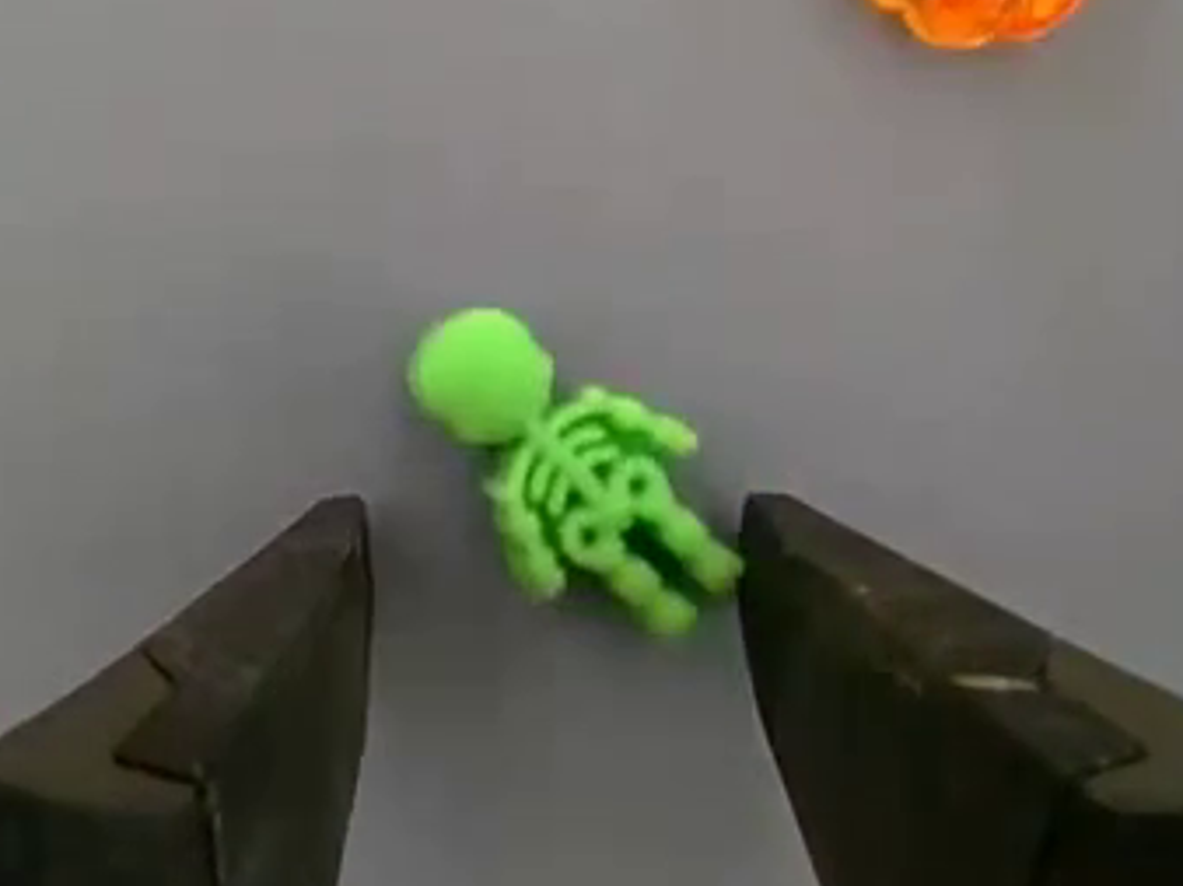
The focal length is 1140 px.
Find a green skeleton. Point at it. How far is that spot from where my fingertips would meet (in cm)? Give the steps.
Where the fingertips would meet: at (551, 569), depth ≈ 10.9 cm
Green skeleton: at (589, 506), depth ≈ 10.6 cm
Ahead = object depth - fingertip depth = 10.6 - 10.9 = -0.3 cm
Right of the fingertips ≈ 0.3 cm
Down from the fingertips ≈ -0.6 cm
Distance = √(ahead² + right² + down²) = √((-0.3)² + 0.3² + (-0.6)²) = 0.7 cm
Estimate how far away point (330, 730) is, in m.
0.09
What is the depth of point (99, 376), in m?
0.11
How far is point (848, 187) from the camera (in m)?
0.11
